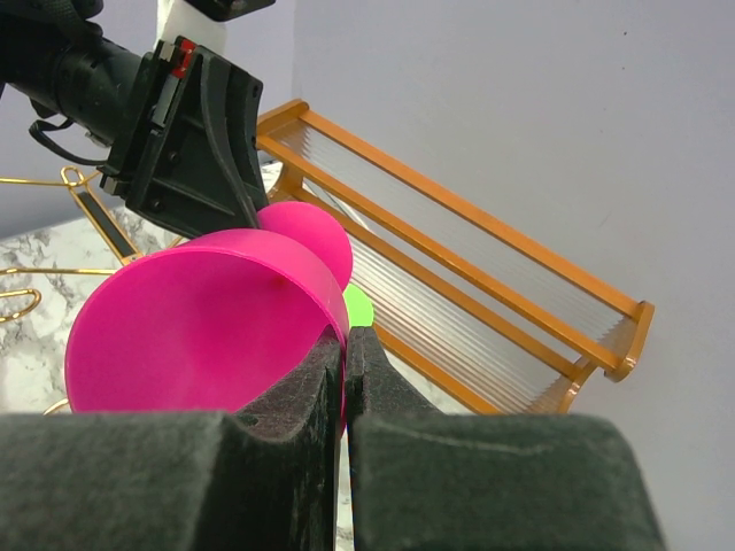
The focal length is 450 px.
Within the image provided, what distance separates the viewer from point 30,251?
731 mm

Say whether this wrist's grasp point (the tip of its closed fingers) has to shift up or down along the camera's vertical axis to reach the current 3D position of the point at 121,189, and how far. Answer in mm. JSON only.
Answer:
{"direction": "up", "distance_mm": 68}

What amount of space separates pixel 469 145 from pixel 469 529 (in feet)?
2.112

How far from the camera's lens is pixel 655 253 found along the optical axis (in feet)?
1.581

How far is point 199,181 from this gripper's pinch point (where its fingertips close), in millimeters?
165

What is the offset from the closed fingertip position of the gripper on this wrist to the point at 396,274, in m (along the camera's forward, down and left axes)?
(0.518, -0.022, -0.047)

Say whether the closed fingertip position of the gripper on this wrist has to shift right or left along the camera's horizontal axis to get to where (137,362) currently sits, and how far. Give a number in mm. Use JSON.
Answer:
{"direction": "left", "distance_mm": 70}

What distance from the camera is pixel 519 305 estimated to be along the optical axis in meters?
0.449

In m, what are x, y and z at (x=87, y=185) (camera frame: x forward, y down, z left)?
(0.475, -0.098, 0.299)

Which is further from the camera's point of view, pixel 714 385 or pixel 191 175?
pixel 714 385

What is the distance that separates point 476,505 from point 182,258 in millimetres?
140

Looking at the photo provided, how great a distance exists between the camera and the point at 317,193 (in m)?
0.713

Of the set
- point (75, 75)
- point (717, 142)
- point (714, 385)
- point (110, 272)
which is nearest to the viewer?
point (75, 75)

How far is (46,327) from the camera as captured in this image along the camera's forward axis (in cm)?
65.5

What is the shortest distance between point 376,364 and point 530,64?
517 millimetres

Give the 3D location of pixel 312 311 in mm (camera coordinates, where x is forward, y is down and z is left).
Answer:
(176, 13, 22)

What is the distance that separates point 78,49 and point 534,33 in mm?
447

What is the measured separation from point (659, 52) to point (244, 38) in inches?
25.97

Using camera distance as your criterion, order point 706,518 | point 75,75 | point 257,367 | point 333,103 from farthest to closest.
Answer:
point 333,103 > point 706,518 > point 75,75 > point 257,367

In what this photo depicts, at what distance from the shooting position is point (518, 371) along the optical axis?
66.3 cm

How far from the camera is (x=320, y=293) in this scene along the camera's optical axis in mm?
130

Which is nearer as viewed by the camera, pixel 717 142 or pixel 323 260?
pixel 323 260

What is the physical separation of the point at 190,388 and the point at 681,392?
55.9cm

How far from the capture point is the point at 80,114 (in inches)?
10.41

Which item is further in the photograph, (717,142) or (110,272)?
(110,272)

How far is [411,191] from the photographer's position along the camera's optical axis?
0.570m

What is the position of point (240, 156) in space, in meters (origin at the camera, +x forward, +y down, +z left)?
(0.282, -0.076, 0.081)
